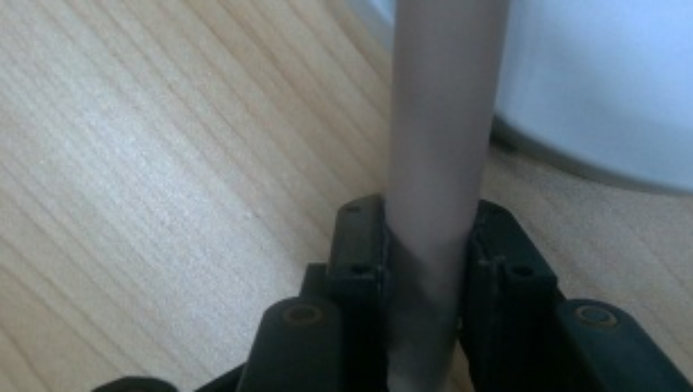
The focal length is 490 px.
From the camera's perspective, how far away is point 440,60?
0.065 m

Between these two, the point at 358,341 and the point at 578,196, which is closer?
the point at 358,341

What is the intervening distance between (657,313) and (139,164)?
12.3cm

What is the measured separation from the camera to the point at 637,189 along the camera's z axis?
0.346ft

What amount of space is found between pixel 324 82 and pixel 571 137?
0.053 m

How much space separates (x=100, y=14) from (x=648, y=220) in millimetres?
130

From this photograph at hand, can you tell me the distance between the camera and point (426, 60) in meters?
0.066

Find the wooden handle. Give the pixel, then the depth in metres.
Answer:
(435,173), 0.073 metres

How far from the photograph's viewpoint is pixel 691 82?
9.9cm

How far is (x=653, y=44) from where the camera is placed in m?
0.099

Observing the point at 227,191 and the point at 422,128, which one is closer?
the point at 422,128

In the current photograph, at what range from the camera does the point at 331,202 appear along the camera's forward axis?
0.361 ft

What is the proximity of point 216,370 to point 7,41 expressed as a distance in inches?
3.32

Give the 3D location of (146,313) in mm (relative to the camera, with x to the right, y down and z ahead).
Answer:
(-45, 27, 111)

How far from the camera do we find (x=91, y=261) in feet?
0.365

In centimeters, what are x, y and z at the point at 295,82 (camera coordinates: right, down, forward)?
(-1.1, -2.5, 10.9)

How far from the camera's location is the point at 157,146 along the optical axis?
4.34 inches
